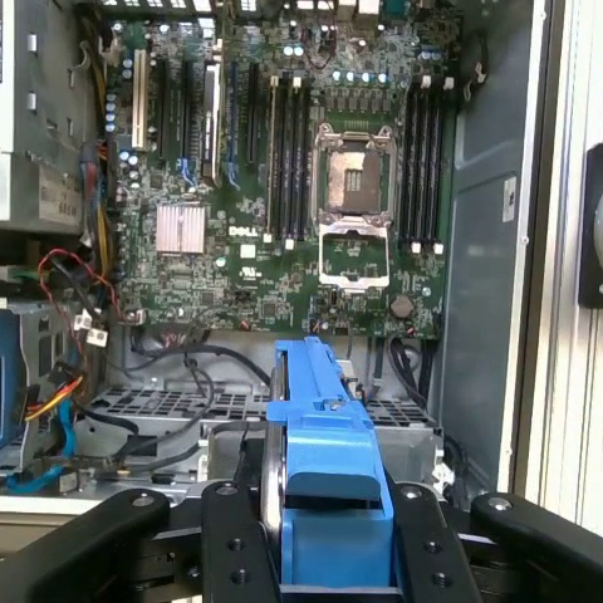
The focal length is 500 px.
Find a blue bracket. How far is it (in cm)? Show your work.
Location: (338, 547)
Edges: (287, 466), (381, 458)
Size in the image = √((381 − 287)² + (466 − 458)²) = 94 px
Real size ≈ 2.0 cm
Depth = focal length × real size / size in the image = 500 × 2.0 / 94 = 10.6 cm
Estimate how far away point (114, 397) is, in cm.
45.1
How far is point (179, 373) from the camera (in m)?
0.487
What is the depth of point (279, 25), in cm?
45.0
